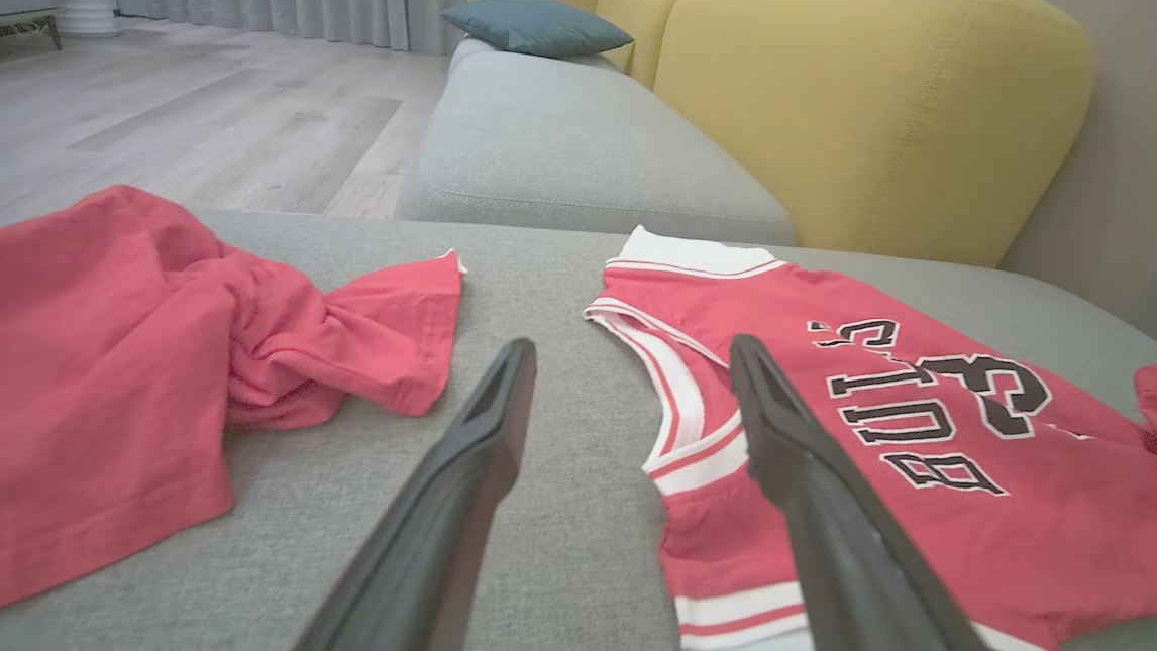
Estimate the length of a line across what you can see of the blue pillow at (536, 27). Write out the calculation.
True span ≈ 55.1 cm
Edge pixels: (454, 25), (620, 30)
Span in pixels = √((620 - 454)² + (30 - 25)²) = 166 px
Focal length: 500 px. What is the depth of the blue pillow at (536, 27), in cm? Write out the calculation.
Distance = focal length × true span / span in pixels = 500 × 55.1 / 166 = 166.0 cm
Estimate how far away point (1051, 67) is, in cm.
59.6
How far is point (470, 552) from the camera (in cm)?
6.9
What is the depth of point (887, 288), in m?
0.464
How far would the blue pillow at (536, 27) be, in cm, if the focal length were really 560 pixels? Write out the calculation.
Distance = focal length × true span / span in pixels = 560 × 55.1 / 166 = 185.9 cm
